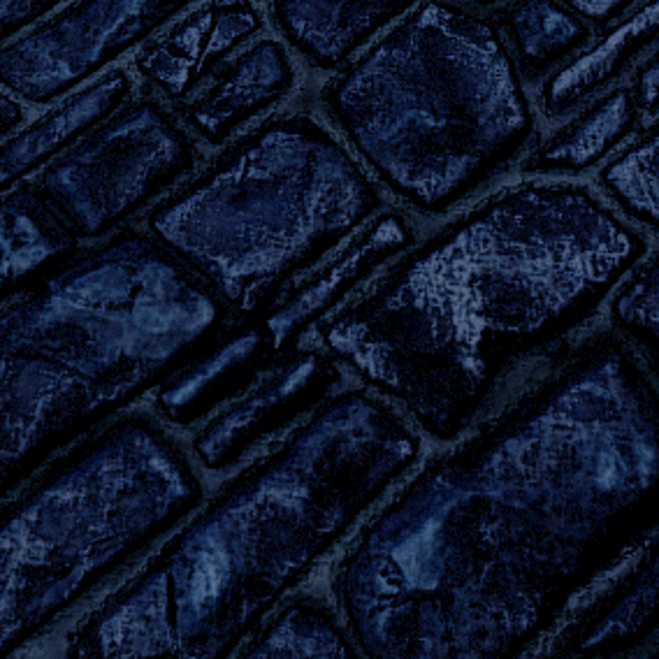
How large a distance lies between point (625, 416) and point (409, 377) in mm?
547

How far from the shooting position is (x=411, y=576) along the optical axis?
1873 mm

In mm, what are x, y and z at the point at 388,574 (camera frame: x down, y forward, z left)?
(573, 1868, -125)

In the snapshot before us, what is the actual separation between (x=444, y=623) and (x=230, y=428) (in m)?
0.67

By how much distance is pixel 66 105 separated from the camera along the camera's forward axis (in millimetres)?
2108

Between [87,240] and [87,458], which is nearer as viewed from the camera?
[87,458]

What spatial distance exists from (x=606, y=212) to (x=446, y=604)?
115 cm

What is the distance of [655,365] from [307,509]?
984 millimetres

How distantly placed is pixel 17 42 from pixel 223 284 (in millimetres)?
1041

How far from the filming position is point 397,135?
7.21 feet

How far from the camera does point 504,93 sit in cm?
227

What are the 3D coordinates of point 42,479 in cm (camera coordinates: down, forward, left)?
(37, 182, 73)

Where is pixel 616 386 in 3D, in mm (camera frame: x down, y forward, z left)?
(134, 2059, -719)

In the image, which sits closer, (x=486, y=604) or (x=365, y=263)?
(x=486, y=604)

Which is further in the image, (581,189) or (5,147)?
(581,189)

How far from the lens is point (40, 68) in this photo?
7.00 ft

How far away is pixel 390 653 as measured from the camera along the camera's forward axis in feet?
5.98

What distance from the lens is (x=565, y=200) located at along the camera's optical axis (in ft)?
7.19

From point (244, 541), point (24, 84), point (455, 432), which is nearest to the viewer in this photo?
point (244, 541)

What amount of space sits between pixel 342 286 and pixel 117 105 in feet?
2.86

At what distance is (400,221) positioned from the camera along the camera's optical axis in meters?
2.12

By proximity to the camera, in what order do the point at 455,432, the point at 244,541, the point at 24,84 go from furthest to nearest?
the point at 24,84, the point at 455,432, the point at 244,541

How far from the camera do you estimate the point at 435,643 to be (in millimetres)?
1840
